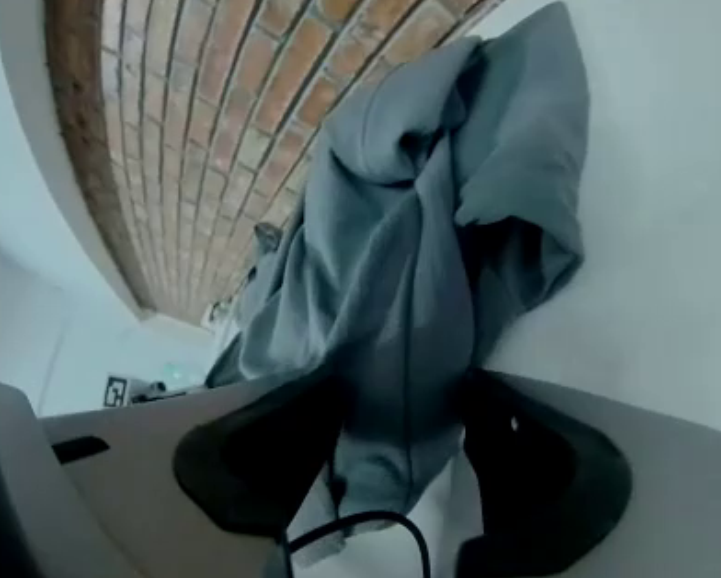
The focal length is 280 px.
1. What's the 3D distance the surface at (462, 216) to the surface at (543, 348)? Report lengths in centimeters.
Approximately 6.0 centimeters.
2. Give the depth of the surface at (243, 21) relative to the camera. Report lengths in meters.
Around 0.279 meters.
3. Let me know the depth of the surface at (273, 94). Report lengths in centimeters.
About 39.1 centimeters from the camera.
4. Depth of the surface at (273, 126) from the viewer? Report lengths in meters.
Roughly 0.452 meters from the viewpoint.
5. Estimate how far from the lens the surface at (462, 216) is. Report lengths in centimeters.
The surface at (462, 216) sits about 10.3 centimeters away.
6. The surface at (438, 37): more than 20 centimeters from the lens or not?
Yes.
